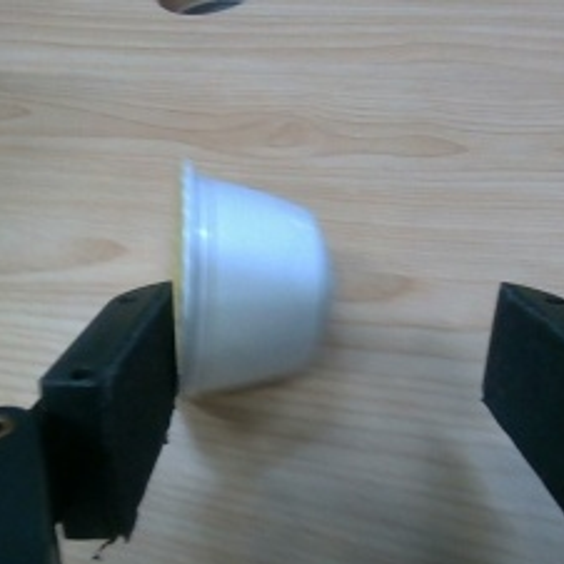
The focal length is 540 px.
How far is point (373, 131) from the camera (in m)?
0.185
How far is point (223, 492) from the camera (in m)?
0.117
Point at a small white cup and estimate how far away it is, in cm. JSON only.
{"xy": [250, 300], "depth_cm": 11.2}
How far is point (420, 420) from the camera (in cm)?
12.2
